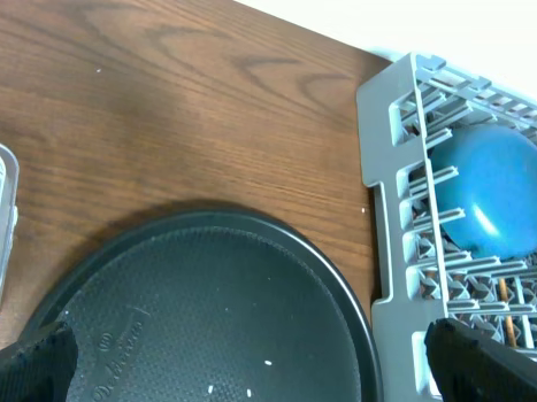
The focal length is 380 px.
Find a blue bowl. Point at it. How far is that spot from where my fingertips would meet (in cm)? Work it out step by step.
Where the fingertips would meet: at (249, 339), depth: about 9.5 cm
Blue bowl: at (505, 191), depth: about 46.6 cm
Forward = object depth - fingertip depth = 46.6 - 9.5 = 37.1 cm
Right of the fingertips: about 31.8 cm
Down from the fingertips: about -5.4 cm
Distance = sqrt(forward^2 + right^2 + down^2) = sqrt(37.1^2 + 31.8^2 + (-5.4)^2) = 49.2 cm
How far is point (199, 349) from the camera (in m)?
0.352
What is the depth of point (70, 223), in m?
0.337
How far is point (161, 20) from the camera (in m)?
0.443
